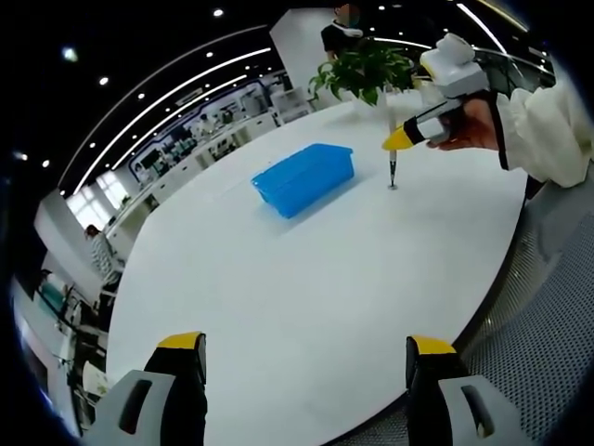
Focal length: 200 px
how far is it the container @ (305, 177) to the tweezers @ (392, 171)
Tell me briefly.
Somewhere around 13.5 cm.
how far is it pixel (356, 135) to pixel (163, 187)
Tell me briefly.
Somewhere around 268.8 cm.
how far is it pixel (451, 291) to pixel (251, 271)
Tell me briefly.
Somewhere around 25.0 cm.
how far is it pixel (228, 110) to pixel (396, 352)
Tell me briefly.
Somewhere around 585.6 cm.
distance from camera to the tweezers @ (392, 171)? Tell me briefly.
Roughly 26.7 cm.
